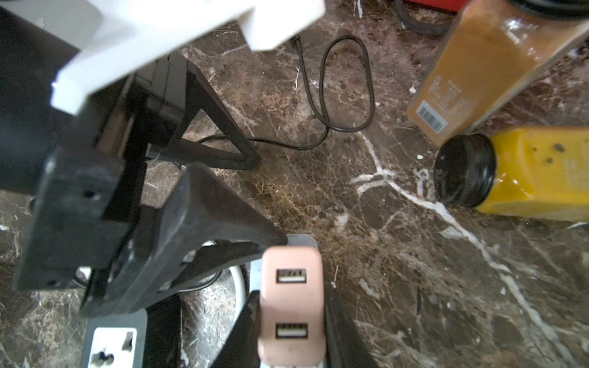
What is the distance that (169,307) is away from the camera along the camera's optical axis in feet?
0.503

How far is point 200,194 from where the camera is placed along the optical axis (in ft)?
0.214

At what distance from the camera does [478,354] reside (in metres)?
0.126

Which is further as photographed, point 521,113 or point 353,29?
point 353,29

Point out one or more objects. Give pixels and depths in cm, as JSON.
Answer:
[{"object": "pink charger", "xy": [291, 264], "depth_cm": 8.2}]

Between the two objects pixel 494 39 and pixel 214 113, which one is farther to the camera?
pixel 214 113

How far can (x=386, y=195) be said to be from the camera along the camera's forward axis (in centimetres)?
15.9

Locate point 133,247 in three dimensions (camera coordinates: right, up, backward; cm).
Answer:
(-4.9, -1.9, -6.3)

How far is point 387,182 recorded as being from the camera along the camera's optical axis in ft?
0.528

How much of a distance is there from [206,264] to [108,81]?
0.260 ft

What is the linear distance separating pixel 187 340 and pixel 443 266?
193mm

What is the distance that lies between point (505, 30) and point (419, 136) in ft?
0.278

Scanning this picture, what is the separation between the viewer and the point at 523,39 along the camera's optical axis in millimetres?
83

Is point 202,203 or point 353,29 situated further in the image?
point 353,29

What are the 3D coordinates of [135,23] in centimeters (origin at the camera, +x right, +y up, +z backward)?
(-4.7, 4.5, -6.2)

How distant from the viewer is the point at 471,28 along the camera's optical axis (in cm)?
9.5

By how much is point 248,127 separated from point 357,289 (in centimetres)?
15.6

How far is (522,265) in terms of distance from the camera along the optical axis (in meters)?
0.133
